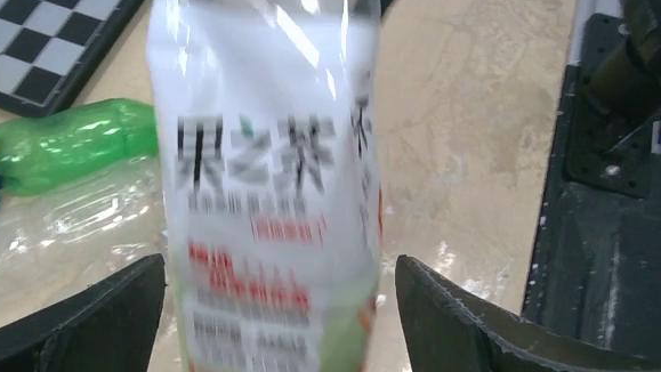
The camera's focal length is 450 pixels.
If a wipe transition reveals the image starting from the left edge, is the gripper revealed before or after the translucent green bottle at 67,144?

after

If this photo were cropped to just its left half, would most of the chessboard at 32,6 survive the crop?

yes

Would turning the camera left swing it toward or away from the chessboard at 32,6?

toward

